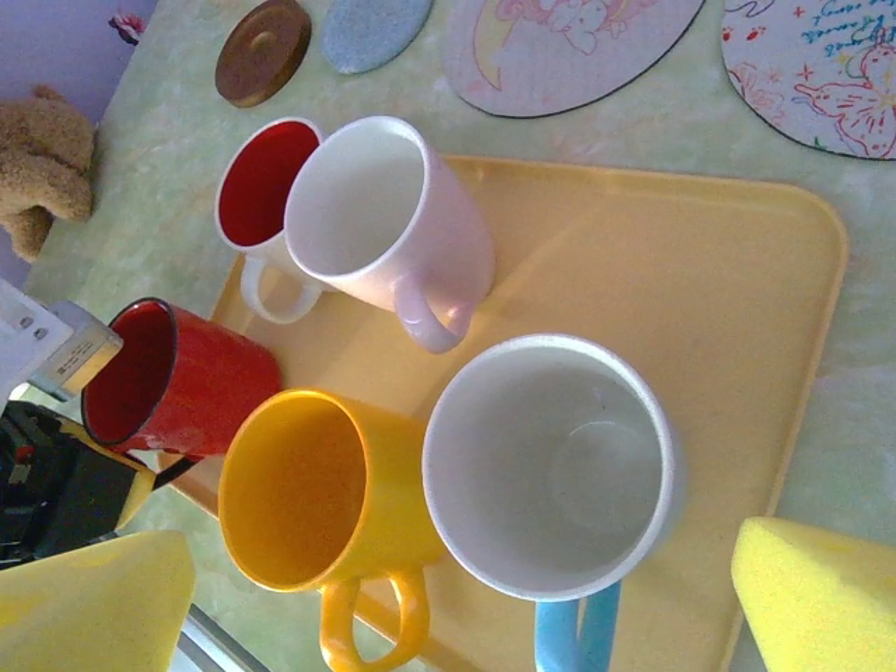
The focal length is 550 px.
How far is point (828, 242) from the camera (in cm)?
23.9
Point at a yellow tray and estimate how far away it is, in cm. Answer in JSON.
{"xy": [728, 280], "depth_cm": 25.7}
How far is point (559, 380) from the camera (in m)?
0.21
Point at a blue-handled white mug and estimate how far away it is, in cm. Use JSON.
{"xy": [553, 462], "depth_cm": 26.5}
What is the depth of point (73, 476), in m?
0.28
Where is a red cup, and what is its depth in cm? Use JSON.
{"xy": [175, 378], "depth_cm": 29.4}
